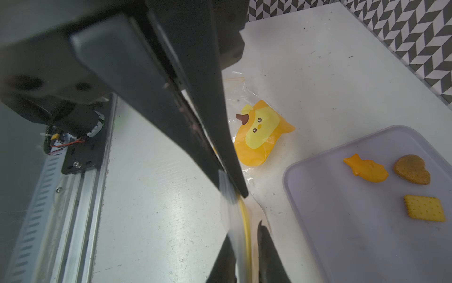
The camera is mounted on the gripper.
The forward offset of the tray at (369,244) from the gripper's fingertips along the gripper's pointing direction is 9 centimeters.
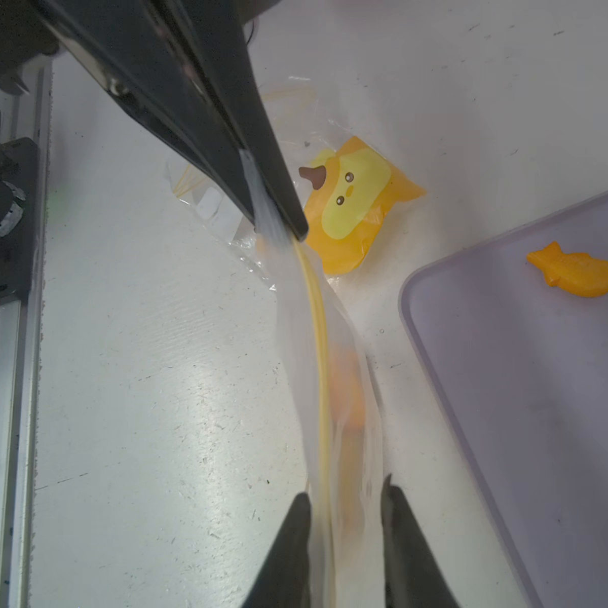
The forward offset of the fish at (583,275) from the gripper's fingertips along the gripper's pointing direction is 20 centimeters.
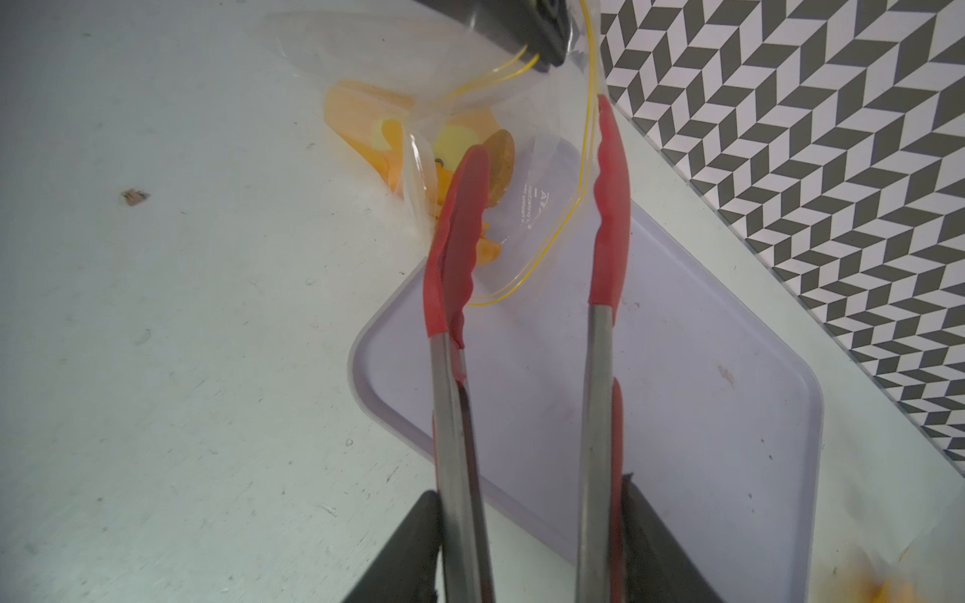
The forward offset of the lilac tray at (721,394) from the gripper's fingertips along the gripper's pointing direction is 20 centimeters.
